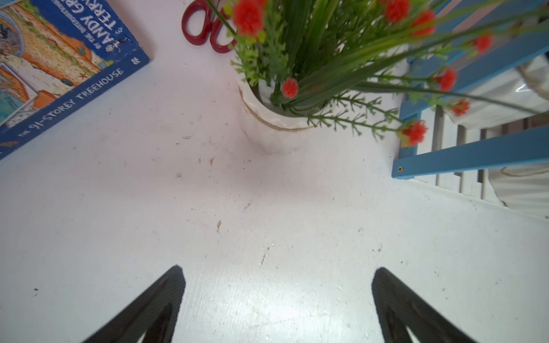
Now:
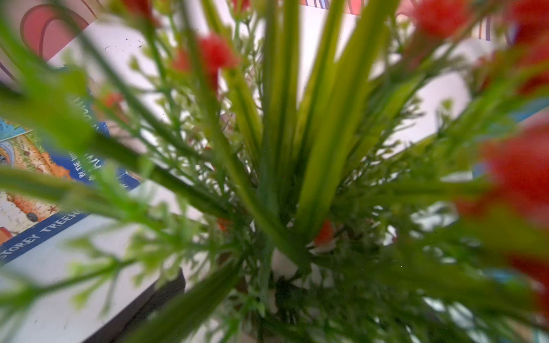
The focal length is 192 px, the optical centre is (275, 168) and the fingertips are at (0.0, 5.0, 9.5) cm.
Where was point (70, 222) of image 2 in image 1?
[98, 91]
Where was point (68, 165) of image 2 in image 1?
[80, 37]
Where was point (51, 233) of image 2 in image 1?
[84, 100]
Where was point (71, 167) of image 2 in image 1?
[84, 39]
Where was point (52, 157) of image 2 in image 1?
[59, 28]
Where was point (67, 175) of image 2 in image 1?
[83, 46]
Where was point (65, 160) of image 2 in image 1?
[74, 32]
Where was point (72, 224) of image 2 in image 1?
[101, 92]
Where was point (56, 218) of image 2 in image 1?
[88, 85]
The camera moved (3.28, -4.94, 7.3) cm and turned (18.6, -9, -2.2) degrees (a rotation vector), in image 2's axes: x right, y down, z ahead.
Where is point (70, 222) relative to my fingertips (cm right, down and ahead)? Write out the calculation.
Same point in image 1: (98, 91)
Lens distortion: small
With the camera's turn undone = (98, 91) rotated by (-18.6, 9, 2.2) degrees = (158, 157)
Shift in x = 158 − 70 = 88 px
Pixels from centre = 158 − 275 = -117 px
Depth = (focal length × move right − pixels from centre × move ahead) / shift = (192 × 3.28 − (-117) × 7.3) / 88 = (629.76 − (-854.1)) / 88 = 1483.86 / 88 = 16.9 cm
Right of the camera ≈ -18.1 cm
Down from the camera ≈ 4.4 cm
From the fingertips = (right, down, depth) − fingertips = (-18.1, 4.4, 16.9) − (0.0, 5.0, 9.5) = (-18.1, -0.6, 7.4) cm
Between the fingers? no
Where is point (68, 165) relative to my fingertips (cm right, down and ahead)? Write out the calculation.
Same point in image 1: (80, 37)
Lens distortion: small
With the camera's turn undone = (80, 37) rotated by (-18.6, 9, 2.2) degrees = (156, 119)
Shift in x = 156 − 68 = 88 px
Pixels from centre = 156 − 275 = -119 px
Depth = (focal length × move right − pixels from centre × move ahead) / shift = (192 × 3.28 − (-119) × 7.3) / 88 = (629.76 − (-868.7)) / 88 = 1498.46 / 88 = 17.0 cm
Right of the camera = (x − centre x) × depth / focal length = (68 − 275) × 17.0 / 192 = -18.3 cm
Down from the camera = (y − centre y) × depth / focal length = (165 − 168) × 17.0 / 192 = -0.3 cm
From the fingertips = (right, down, depth) − fingertips = (-18.3, -0.3, 17.0) − (0.0, 5.0, 9.5) = (-18.3, -5.3, 7.5) cm
Between the fingers? no
